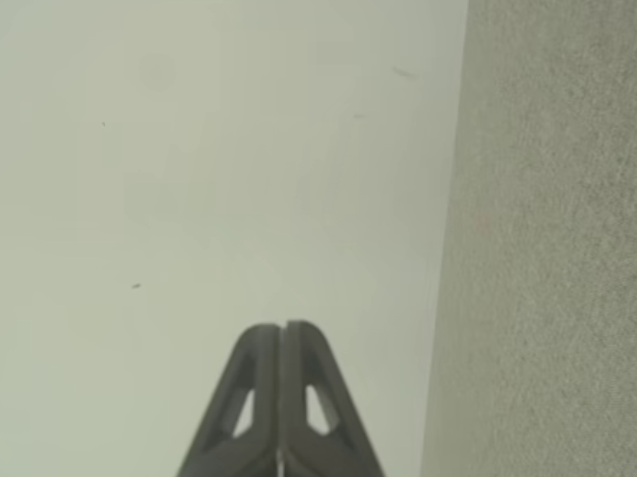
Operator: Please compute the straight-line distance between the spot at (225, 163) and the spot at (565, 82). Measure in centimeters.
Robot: 31.8 centimeters
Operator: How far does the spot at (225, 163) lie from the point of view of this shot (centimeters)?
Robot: 55.4 centimeters
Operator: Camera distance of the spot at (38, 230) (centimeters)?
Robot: 55.2 centimeters
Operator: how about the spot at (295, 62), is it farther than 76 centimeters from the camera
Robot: No
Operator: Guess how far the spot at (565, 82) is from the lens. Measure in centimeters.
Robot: 28.4 centimeters
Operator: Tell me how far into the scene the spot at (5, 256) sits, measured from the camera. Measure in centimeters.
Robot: 55.5 centimeters
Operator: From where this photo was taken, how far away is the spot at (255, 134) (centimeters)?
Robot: 55.1 centimeters
